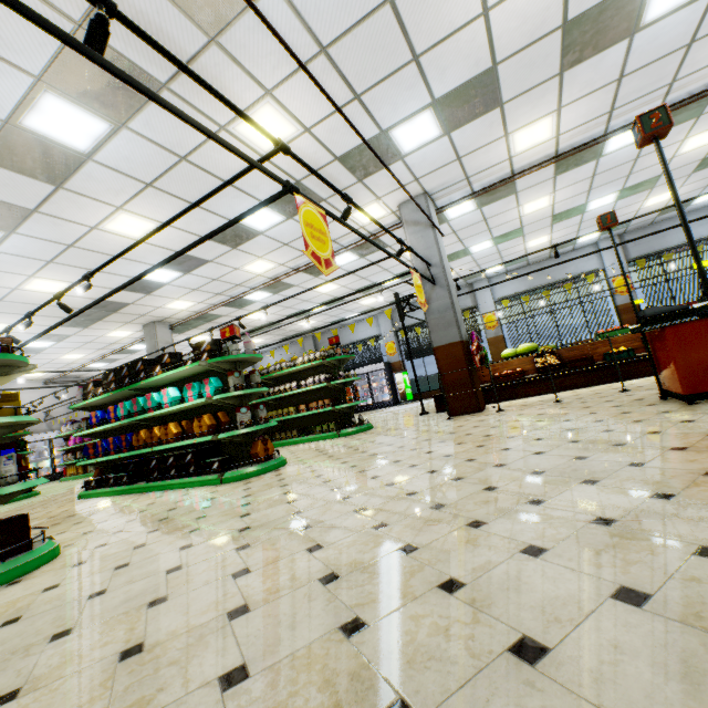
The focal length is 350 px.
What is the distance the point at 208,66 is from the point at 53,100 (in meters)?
1.87

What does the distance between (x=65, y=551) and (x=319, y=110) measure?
20.2 feet

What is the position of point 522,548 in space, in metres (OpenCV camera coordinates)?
(0.80, 0.92, 1.68)

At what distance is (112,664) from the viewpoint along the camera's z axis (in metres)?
1.46

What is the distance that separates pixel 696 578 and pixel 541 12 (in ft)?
19.8

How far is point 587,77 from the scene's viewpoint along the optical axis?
562 centimetres

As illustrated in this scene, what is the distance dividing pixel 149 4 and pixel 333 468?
17.6 ft

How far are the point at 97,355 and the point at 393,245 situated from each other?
1383cm

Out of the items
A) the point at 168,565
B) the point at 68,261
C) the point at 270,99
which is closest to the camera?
the point at 168,565

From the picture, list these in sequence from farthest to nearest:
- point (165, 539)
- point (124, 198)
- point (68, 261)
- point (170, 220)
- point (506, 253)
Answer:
point (506, 253) > point (68, 261) > point (124, 198) > point (170, 220) > point (165, 539)

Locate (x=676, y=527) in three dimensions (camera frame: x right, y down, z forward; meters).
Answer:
(1.43, 0.77, 1.57)

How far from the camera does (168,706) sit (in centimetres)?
117

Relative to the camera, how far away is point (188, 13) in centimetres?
361

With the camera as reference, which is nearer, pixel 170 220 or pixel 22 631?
pixel 22 631

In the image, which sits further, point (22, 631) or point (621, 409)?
point (621, 409)

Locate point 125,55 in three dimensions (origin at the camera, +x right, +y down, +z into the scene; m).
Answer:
(-2.50, -3.26, 3.87)

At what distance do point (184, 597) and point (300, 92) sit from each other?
18.5ft

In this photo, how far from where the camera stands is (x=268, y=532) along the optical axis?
2.69 metres

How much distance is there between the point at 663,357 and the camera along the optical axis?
4.25m

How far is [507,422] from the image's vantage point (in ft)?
17.8

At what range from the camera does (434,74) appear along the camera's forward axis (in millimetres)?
4953

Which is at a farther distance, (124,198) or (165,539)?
(124,198)

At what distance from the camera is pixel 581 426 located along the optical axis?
4.02 m
